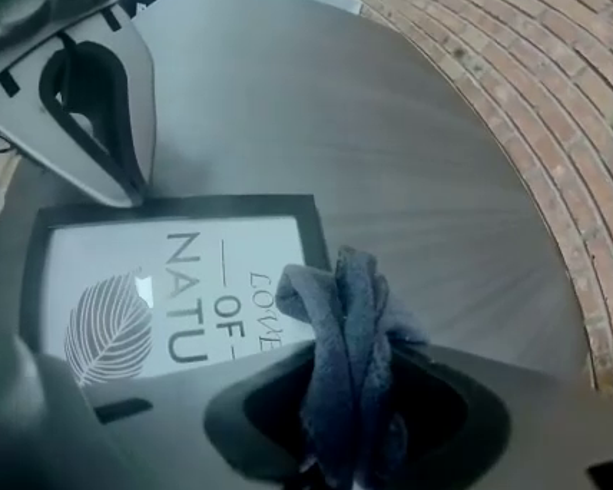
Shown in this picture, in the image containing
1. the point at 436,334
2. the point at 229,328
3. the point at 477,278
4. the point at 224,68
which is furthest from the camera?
the point at 224,68

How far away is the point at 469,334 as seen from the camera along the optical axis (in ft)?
0.509

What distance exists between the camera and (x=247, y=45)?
25.2cm

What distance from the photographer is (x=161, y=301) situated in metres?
0.118

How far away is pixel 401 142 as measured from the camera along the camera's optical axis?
238 millimetres

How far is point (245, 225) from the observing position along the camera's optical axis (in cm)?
14.7

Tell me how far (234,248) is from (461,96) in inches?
27.10

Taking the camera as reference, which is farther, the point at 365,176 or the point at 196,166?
the point at 365,176

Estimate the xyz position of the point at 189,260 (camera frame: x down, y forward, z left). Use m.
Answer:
(0.009, 0.131, 0.072)

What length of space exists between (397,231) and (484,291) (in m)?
0.124

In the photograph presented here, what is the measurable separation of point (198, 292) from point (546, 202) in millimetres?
605

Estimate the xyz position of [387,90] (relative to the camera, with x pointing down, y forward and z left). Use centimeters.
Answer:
(-25.8, 29.2, -12.3)

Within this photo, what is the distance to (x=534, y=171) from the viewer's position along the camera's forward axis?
0.293 m

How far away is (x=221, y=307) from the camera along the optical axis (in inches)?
4.92

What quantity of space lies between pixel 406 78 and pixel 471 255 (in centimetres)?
39.7

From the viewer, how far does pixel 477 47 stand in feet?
1.104

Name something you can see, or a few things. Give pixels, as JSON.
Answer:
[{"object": "bunched dark blue-grey cloth", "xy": [347, 367]}]

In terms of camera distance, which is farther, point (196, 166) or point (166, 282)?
point (196, 166)
